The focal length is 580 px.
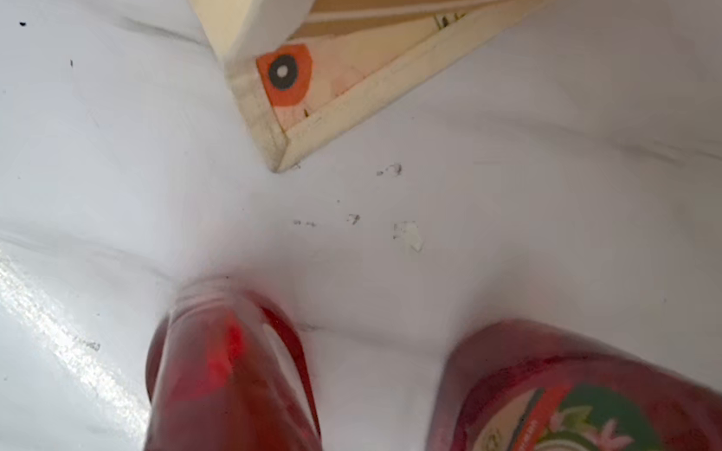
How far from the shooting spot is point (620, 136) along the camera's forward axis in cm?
25.0

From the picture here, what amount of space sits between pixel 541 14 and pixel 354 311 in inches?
5.03

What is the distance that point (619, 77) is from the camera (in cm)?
24.8

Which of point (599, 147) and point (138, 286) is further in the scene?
point (599, 147)

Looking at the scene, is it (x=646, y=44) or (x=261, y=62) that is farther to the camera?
(x=646, y=44)

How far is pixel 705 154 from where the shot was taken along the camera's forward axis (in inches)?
10.15

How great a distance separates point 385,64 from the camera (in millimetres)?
227

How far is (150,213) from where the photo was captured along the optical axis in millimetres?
211

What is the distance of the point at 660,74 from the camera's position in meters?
0.252

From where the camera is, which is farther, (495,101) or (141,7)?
(495,101)

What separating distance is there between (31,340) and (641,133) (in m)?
0.249

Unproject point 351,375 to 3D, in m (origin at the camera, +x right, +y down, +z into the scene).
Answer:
(-0.006, 0.055, 0.231)

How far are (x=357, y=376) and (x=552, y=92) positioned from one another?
12.8 centimetres

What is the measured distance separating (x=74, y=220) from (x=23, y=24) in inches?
2.74

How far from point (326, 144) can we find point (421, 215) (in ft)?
0.147

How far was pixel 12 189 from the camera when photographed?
20.0 centimetres

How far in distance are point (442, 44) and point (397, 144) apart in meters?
0.039

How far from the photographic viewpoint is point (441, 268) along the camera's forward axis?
237 mm

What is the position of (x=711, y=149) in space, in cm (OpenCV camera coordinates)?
(13.4, -2.7, 25.8)

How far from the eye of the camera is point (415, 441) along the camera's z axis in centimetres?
23.8

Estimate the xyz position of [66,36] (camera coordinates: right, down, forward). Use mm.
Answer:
(-110, -65, 202)
